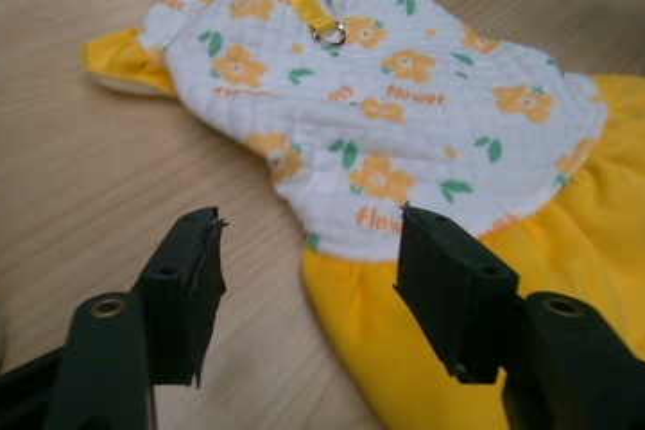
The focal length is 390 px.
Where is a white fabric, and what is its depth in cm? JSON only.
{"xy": [482, 151], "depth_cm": 18.4}
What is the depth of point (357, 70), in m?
0.212
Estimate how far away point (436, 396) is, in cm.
12.7
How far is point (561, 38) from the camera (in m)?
0.257
